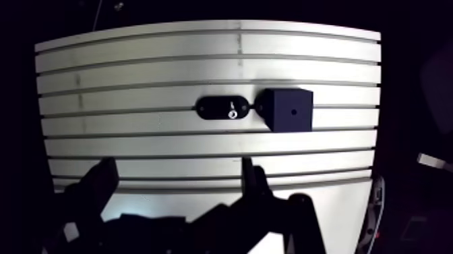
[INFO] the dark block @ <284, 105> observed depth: 44.5 cm.
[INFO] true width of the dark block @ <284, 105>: 7.7 cm.
